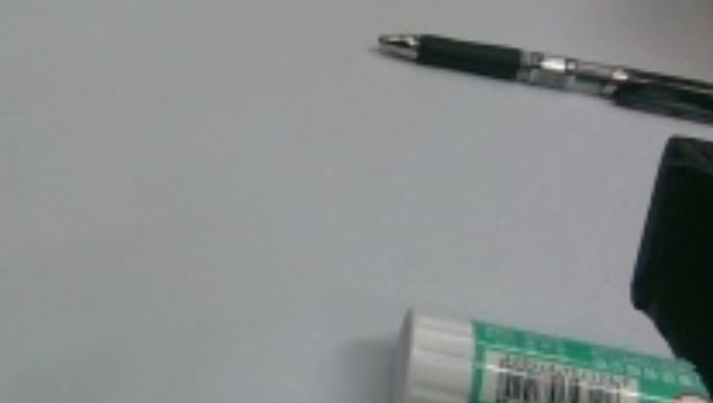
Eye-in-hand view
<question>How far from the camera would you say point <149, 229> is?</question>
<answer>Around 222 millimetres</answer>
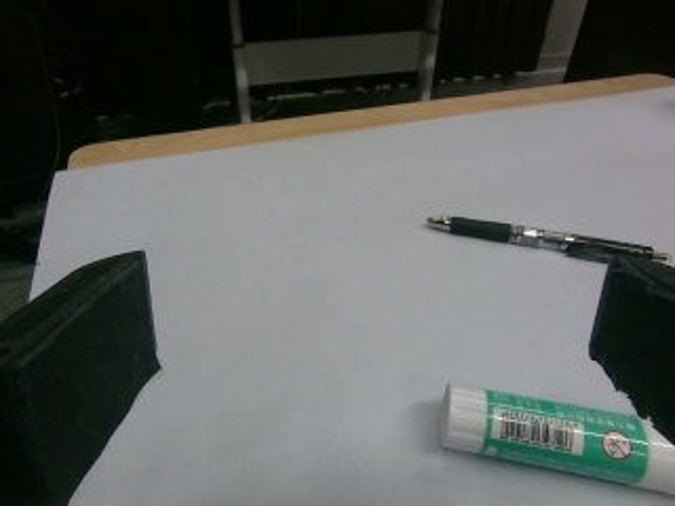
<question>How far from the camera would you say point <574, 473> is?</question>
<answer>Around 181 millimetres</answer>
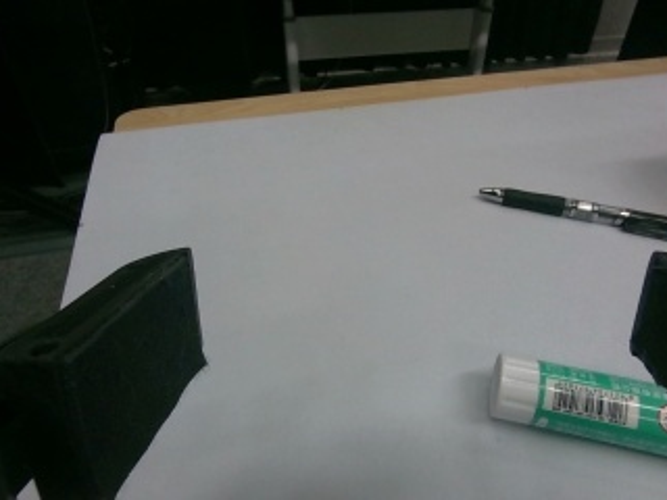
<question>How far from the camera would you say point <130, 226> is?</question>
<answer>Around 285 millimetres</answer>
